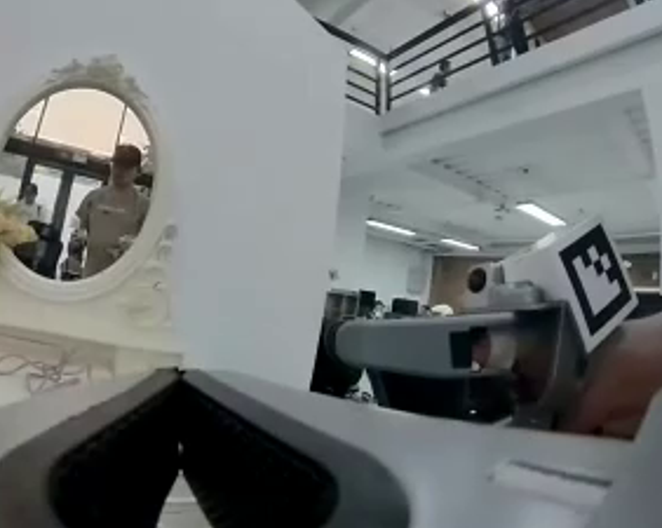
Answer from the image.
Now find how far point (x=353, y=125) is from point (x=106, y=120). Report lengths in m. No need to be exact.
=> Around 3.1 m.
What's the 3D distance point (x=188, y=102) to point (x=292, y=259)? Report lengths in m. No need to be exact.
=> Around 0.6 m.
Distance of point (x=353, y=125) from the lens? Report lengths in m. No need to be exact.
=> Around 3.6 m.
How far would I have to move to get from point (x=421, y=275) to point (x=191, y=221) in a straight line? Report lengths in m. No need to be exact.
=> Around 6.2 m.
